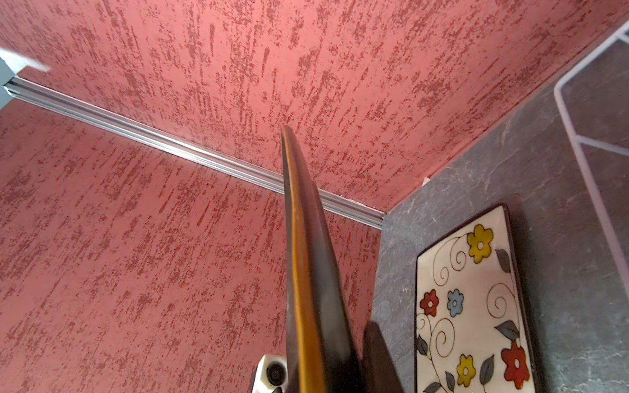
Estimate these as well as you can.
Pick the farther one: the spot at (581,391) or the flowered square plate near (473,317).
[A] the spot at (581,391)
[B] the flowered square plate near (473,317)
B
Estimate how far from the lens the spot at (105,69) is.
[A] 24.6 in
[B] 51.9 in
A
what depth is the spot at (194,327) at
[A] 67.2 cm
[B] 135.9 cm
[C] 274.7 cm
A
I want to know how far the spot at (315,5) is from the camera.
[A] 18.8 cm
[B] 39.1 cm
B
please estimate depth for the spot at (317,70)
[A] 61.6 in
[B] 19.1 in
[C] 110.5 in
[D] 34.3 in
B
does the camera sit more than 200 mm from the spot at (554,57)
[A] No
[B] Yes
B
